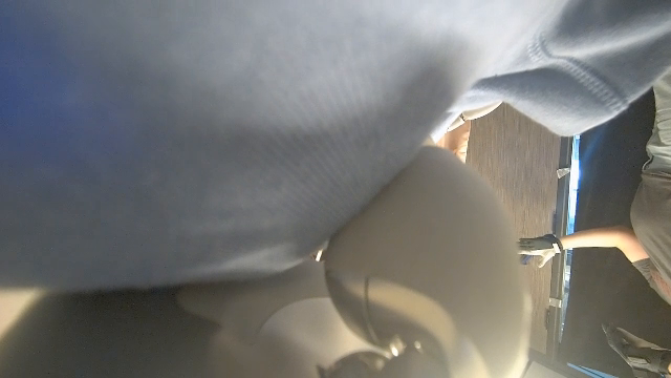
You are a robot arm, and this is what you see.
- farther of pixel [540, 299] and pixel [601, 243]: pixel [540, 299]
- pixel [518, 209] camera range: 6.2 ft
- range to pixel [528, 130]: 5.9 ft
- range to pixel [534, 354]: 6.2 ft
